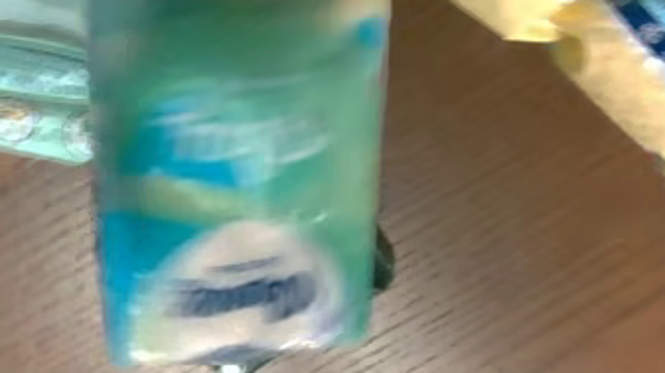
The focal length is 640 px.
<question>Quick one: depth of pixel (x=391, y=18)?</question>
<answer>About 18.6 cm.</answer>
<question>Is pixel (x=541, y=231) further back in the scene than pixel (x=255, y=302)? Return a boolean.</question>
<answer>True</answer>
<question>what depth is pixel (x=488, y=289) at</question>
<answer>About 23.6 cm.</answer>
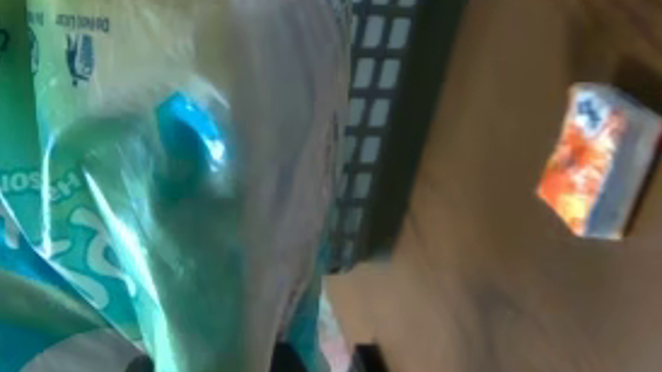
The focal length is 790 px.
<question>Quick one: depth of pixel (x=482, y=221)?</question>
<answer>About 61.5 cm.</answer>
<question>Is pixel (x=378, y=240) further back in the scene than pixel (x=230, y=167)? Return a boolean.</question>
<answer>True</answer>
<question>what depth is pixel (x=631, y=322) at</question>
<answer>About 45.4 cm.</answer>
